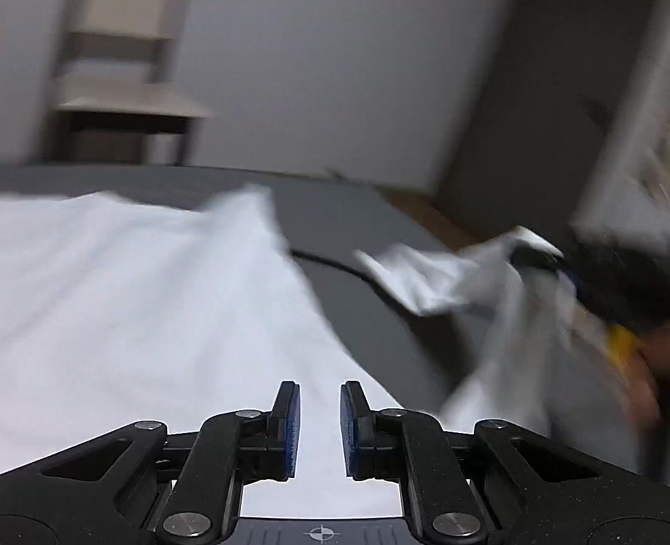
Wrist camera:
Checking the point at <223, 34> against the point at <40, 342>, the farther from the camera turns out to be the point at <223, 34>.
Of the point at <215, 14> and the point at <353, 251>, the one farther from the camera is the point at <215, 14>.
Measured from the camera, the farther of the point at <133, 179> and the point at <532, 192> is the point at <532, 192>.
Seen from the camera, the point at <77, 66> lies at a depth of 1.29 meters.
